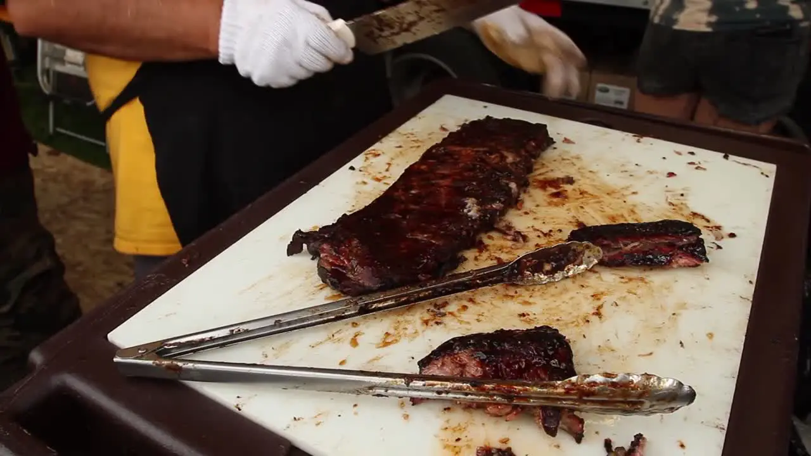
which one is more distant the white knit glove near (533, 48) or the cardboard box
the cardboard box
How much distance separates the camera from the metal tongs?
69.3 cm
